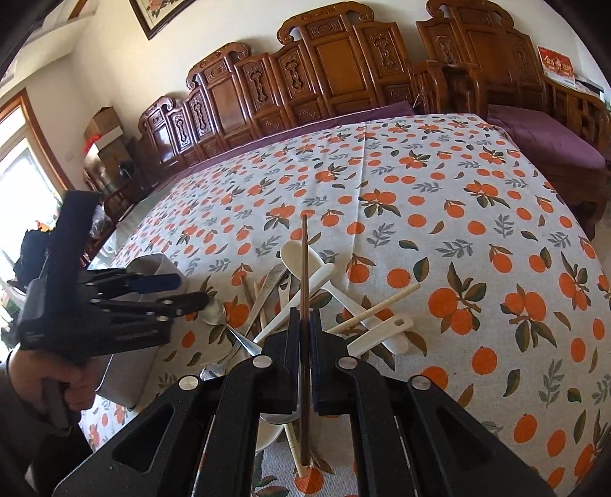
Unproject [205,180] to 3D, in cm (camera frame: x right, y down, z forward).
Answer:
(-28.6, -22.5, 61.6)

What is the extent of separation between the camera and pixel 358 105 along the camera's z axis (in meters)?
0.966

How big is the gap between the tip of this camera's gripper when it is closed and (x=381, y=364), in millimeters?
69

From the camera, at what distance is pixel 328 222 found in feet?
0.905

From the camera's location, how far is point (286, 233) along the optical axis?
0.961 feet

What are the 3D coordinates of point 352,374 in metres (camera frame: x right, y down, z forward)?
(0.016, 0.040, 0.073)

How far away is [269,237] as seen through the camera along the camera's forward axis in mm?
299

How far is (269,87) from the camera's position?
1035 mm

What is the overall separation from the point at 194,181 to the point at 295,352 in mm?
732

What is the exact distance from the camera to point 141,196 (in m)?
1.554

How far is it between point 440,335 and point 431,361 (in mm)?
22

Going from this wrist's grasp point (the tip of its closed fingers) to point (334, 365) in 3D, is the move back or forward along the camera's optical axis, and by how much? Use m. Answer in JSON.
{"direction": "back", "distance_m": 0.049}

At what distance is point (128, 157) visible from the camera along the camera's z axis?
151.9cm

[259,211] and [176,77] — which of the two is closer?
[259,211]

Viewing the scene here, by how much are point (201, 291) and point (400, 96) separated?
117.1cm

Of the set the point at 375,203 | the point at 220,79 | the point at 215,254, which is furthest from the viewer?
the point at 220,79

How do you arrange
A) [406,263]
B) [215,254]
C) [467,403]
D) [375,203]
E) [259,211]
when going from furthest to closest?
[259,211] → [215,254] → [375,203] → [406,263] → [467,403]

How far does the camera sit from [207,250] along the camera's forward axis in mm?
335

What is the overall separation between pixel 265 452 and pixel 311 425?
0.042m

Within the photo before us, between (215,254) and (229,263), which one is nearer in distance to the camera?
(229,263)

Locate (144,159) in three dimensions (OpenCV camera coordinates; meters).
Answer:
(-1.440, -0.881, 1.621)

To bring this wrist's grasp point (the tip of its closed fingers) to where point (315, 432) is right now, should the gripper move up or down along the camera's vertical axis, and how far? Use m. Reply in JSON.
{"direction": "down", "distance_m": 0.082}

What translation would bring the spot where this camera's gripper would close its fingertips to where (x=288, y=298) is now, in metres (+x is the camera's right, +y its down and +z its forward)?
(-0.016, 0.001, 0.086)

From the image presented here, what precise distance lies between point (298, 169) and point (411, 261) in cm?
29.5

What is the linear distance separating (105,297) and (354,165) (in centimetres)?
38.0

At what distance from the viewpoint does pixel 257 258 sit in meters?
0.278

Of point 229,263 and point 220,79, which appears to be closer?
point 229,263
